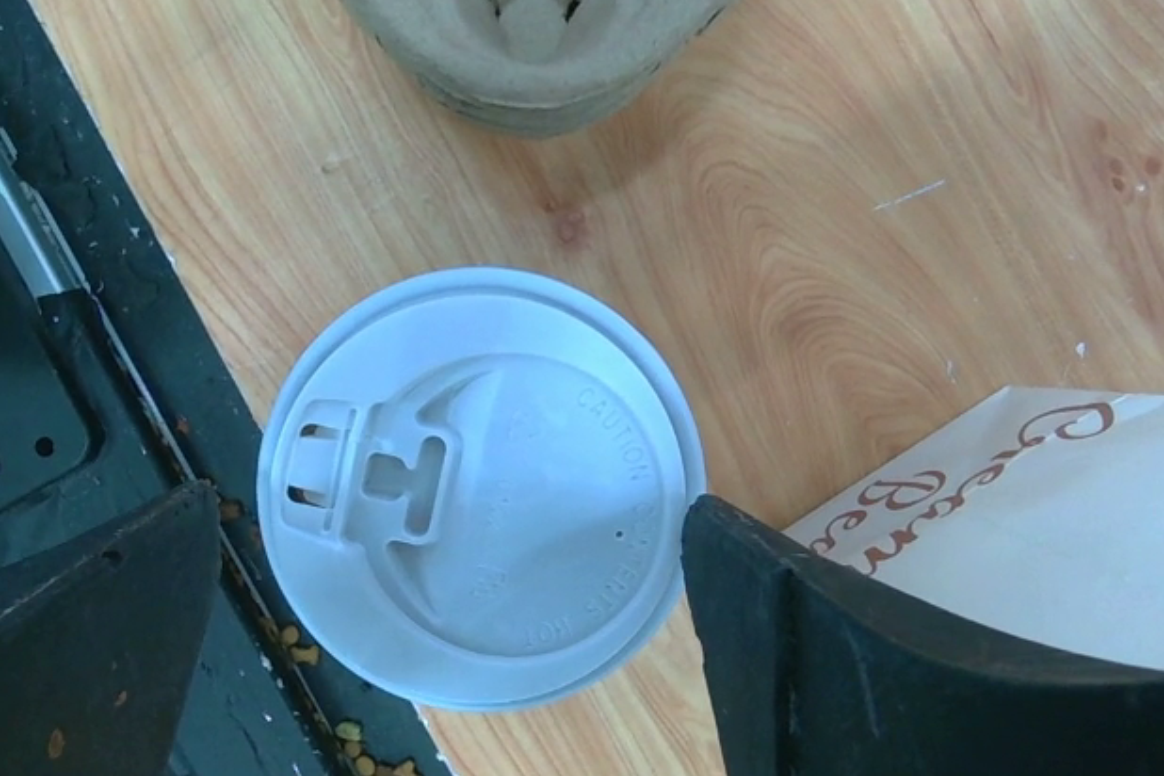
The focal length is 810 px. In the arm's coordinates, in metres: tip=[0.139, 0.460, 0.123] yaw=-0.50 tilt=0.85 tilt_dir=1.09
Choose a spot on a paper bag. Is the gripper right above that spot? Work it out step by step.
Paper bag: pixel (1074, 518)
Where the gripper would land: (450, 500)
Gap right in the picture ≈ 0.126 m
Gap up in the picture ≈ -0.006 m
Picture right, in the arm's axes = (cos(yaw), sin(yaw)) = (cos(-0.50), sin(-0.50)) = (0.878, -0.479)
Picture up, in the arm's axes = (-sin(yaw), cos(yaw)) = (0.479, 0.878)
Move = gap right × picture right + gap up × picture up = 0.126 × (0.878, -0.479) + (-0.006) × (0.479, 0.878) = (0.108, -0.066) m
Target = tip + move = (0.139, 0.460) + (0.108, -0.066) = (0.247, 0.394) m
Distance to move = √(0.108² + (-0.066)²) = 0.127 m
Lined up (within 0.02 m)? 0.127 ≥ 0.02, so no
